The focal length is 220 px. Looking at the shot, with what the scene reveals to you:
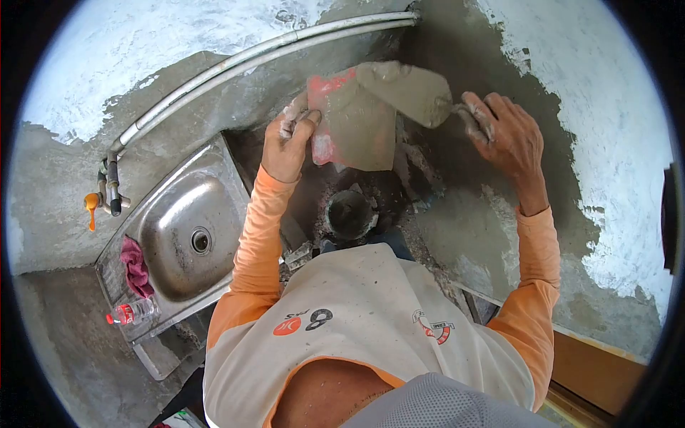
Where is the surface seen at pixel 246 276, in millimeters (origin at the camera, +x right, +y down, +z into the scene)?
(-170, 100, 347)

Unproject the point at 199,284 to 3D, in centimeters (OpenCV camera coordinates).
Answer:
(-53.7, 24.4, 65.9)

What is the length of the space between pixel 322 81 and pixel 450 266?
4.161ft

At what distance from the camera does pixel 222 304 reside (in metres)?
0.31

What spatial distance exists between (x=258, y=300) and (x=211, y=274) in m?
0.48

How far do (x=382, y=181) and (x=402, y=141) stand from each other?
41.7cm

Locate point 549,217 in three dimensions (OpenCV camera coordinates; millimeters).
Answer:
(329, -2, 238)

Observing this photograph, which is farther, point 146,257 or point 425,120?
point 146,257

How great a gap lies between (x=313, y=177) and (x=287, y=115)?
1131 millimetres

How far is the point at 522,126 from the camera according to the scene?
20.0 cm

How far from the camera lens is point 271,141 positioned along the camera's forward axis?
0.28 meters

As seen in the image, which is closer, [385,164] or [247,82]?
[385,164]

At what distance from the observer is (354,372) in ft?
0.59

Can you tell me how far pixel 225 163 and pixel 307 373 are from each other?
1.962 ft

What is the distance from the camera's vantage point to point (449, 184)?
2.771ft

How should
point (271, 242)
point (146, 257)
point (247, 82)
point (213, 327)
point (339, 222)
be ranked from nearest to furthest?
point (213, 327) < point (271, 242) < point (247, 82) < point (146, 257) < point (339, 222)

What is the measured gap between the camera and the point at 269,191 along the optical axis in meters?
0.31

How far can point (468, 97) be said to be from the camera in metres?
0.23

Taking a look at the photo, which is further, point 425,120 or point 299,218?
point 299,218

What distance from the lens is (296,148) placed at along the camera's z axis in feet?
0.90

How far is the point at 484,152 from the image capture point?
0.26 m

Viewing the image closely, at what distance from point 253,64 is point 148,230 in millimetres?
703

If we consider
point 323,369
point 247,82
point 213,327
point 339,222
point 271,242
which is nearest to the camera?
point 323,369
